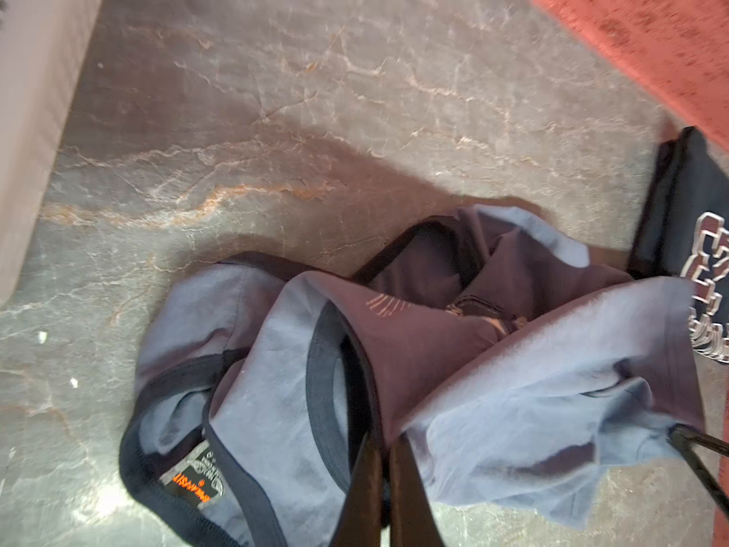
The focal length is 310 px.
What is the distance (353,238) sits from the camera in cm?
24.7

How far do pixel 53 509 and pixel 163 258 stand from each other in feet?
0.475

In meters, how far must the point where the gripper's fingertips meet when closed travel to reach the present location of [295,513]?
0.147

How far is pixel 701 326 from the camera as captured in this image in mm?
396

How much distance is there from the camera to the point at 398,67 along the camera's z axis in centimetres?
25.8

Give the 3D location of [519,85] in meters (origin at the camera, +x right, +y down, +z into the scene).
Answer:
(0.162, -0.183, 0.306)

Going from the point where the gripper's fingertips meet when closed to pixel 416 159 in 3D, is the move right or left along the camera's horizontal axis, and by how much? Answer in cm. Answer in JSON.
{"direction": "right", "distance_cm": 4.0}

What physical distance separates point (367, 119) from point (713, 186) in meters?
0.484

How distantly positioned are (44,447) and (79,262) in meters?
0.099

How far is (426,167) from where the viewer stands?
27.0cm

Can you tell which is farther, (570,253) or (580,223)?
(580,223)

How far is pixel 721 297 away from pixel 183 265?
0.688 metres

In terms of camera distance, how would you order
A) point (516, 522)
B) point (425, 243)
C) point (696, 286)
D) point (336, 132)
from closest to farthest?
point (336, 132)
point (425, 243)
point (516, 522)
point (696, 286)

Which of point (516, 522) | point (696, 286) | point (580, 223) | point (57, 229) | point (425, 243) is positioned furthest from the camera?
point (696, 286)

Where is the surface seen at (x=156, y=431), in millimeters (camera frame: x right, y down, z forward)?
(-126, 91, 197)

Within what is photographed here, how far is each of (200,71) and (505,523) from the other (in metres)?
0.459

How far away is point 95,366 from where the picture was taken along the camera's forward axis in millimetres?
193

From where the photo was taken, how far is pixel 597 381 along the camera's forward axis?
0.690ft

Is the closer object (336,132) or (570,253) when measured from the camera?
(336,132)

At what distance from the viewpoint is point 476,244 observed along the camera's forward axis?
268 mm

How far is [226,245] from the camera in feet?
0.708

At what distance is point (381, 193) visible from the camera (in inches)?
10.03

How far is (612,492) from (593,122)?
43.8 cm

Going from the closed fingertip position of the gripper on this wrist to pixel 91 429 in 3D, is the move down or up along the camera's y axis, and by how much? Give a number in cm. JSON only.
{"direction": "down", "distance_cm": 3.7}

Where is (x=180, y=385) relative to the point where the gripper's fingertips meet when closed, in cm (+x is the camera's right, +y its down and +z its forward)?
(-11.5, 1.2, 9.4)

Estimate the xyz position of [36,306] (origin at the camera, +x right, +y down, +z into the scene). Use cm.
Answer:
(-18.2, 1.7, 18.3)

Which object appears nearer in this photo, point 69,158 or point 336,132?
point 69,158
